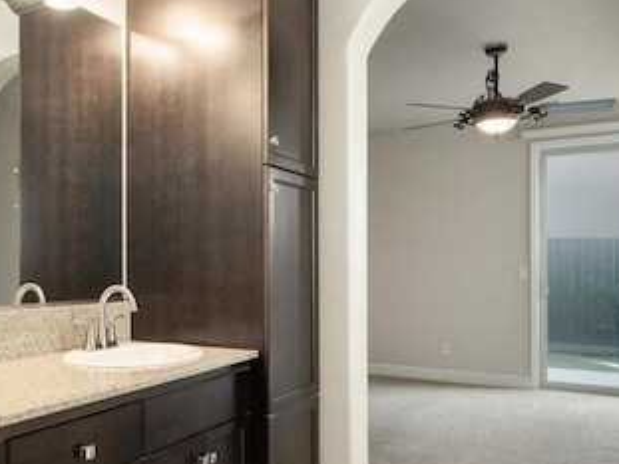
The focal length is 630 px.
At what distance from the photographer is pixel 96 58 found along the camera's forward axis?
7.93 ft

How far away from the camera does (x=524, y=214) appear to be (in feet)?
21.8

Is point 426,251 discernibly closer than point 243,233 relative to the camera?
No

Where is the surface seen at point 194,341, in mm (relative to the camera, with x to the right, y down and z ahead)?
(-442, 415, 2333)

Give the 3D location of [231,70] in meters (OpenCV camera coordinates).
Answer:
(-0.29, -0.59, 2.30)

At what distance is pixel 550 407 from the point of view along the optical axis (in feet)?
19.0

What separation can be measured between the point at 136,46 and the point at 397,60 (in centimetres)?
271

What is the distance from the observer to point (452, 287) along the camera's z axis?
6927 mm

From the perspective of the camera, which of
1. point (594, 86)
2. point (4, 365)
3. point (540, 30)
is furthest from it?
point (594, 86)

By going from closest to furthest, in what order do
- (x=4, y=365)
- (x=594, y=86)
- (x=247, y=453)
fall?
(x=4, y=365)
(x=247, y=453)
(x=594, y=86)

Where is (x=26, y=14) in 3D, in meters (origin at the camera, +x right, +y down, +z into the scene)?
(-0.99, -0.76, 2.10)

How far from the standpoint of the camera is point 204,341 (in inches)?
91.1

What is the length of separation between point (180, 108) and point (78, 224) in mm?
595

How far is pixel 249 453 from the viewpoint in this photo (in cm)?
220

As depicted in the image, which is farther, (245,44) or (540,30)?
(540,30)

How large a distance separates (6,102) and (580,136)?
5652 mm

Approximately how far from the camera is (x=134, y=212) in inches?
96.4

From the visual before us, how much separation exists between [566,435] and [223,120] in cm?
384

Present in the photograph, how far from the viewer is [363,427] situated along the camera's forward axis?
2.70 meters

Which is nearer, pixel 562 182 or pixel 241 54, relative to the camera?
pixel 241 54

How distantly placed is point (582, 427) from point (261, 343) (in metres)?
3.79

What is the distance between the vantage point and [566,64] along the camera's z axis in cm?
515

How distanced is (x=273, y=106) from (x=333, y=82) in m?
0.46
